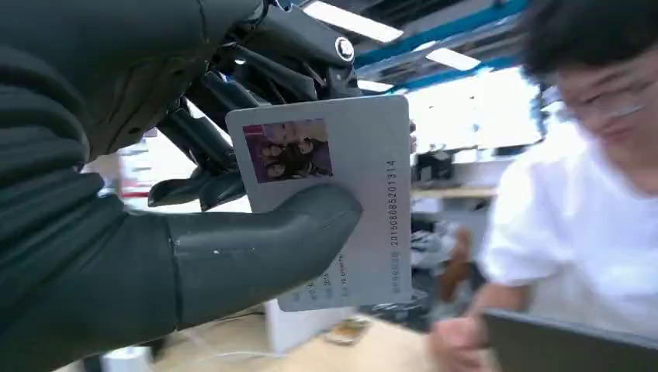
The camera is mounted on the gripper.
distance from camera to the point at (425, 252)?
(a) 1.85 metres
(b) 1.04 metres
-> (a)
